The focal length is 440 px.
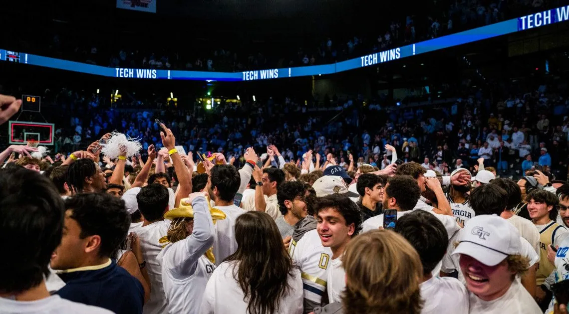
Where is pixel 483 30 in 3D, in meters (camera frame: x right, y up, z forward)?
(8.07, 5.13, 17.95)

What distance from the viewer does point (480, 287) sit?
2.03m

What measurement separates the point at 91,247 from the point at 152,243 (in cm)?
131

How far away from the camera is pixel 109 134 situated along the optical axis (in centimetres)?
601

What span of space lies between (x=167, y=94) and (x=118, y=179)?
95.9 ft

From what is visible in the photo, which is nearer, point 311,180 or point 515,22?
point 311,180

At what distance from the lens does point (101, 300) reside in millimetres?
1926

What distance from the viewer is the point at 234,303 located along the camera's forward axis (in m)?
2.54

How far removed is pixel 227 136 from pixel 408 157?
43.5ft

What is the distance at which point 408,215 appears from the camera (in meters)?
2.35

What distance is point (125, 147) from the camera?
5.49 metres

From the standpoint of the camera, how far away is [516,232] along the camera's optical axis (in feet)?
7.00

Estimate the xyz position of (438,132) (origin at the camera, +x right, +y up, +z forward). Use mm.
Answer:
(6331, 995, 18203)

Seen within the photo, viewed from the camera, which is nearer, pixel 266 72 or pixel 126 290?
pixel 126 290

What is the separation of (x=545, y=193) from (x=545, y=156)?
10744 mm

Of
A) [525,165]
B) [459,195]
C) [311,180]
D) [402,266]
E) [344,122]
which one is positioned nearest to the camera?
[402,266]

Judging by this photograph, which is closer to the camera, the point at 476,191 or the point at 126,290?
the point at 126,290

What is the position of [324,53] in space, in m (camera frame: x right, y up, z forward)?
(2.49, 6.49, 27.77)

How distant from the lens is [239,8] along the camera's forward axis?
3150cm

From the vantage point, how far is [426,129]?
19750mm

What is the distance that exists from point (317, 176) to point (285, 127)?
2061cm

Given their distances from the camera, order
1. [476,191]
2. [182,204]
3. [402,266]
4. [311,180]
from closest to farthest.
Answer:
[402,266] → [182,204] → [476,191] → [311,180]

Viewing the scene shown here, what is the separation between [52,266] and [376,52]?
2252 cm
